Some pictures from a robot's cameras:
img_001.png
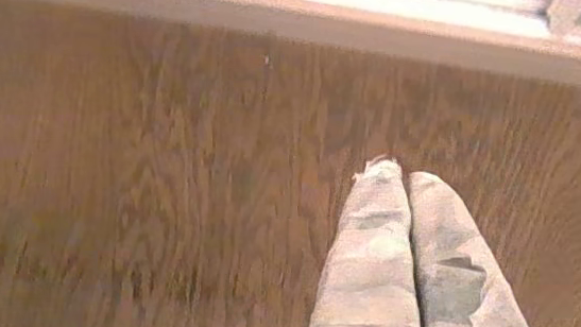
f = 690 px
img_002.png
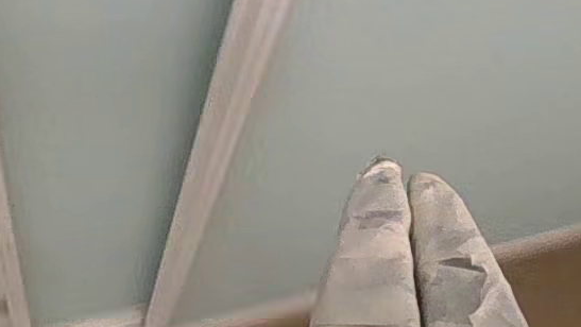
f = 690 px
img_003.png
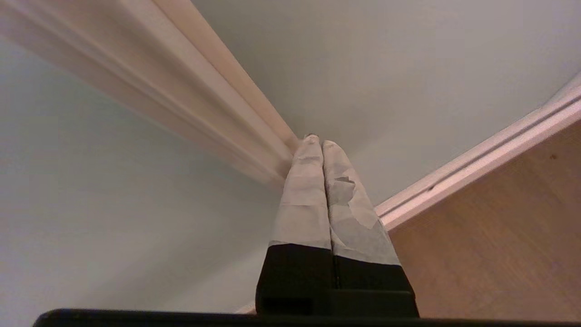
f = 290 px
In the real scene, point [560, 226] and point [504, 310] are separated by 23.6 cm, point to point.
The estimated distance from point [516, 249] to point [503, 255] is 3.2 cm.
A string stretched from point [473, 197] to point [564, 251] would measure 20.8 cm.
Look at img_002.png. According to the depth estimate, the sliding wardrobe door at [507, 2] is 55.5 cm from the camera.
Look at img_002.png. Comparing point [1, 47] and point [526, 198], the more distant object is point [526, 198].
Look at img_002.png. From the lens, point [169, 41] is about 48.3 cm away.
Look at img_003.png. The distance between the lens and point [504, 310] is 64.2 cm.
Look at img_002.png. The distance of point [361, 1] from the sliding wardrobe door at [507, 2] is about 14.2 cm.
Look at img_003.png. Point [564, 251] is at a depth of 65.0 cm.
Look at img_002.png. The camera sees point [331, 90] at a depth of 57.6 cm.
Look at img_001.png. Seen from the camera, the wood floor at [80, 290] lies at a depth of 69.4 cm.
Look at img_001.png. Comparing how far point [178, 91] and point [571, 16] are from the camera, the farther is point [178, 91].
